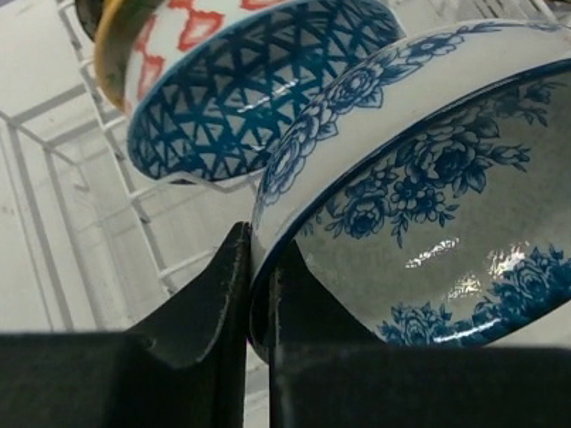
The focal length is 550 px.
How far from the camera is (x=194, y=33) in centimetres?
16.9

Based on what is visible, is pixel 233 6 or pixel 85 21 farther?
pixel 85 21

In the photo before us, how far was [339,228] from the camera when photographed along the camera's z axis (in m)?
0.180

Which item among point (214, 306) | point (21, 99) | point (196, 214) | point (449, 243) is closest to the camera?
point (214, 306)

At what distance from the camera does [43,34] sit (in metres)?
0.586

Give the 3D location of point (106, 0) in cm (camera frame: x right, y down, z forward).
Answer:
(-6.8, -8.1, 20.4)

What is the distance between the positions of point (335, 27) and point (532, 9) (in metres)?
0.215

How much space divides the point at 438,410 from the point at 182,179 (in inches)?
8.60

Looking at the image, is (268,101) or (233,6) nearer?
(233,6)

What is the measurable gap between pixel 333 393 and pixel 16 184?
1.897 ft

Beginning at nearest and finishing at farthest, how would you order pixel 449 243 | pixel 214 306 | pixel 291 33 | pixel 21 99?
pixel 214 306 → pixel 449 243 → pixel 291 33 → pixel 21 99

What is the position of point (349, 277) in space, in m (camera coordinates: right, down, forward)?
(0.021, 0.020, 0.184)

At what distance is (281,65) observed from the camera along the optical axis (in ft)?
0.867

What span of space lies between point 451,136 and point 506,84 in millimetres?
80

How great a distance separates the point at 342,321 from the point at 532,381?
52mm

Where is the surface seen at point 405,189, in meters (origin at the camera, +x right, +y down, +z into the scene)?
(0.040, -0.009, 0.184)

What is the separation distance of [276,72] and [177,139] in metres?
0.060

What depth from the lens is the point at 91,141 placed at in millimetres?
545

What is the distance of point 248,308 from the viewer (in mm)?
93

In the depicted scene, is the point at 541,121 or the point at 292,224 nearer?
the point at 292,224

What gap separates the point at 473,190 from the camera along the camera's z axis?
182mm

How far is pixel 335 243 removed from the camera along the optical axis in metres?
0.180

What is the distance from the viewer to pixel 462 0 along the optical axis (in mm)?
483
